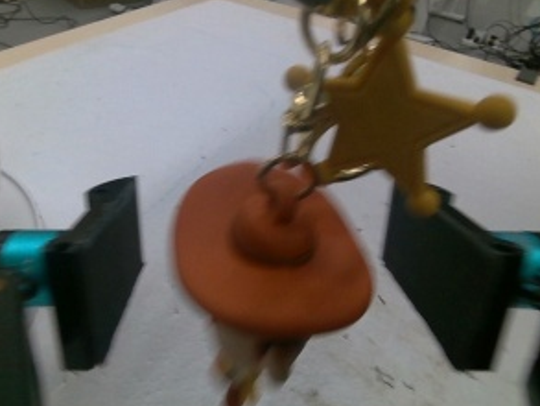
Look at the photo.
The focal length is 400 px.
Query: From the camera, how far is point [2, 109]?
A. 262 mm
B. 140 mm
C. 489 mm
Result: A
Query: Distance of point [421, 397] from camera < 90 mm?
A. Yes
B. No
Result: B
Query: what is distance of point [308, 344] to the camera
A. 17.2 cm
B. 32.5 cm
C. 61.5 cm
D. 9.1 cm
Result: A
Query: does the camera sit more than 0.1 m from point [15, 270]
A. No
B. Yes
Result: A
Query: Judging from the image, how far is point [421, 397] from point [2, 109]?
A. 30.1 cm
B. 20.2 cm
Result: A
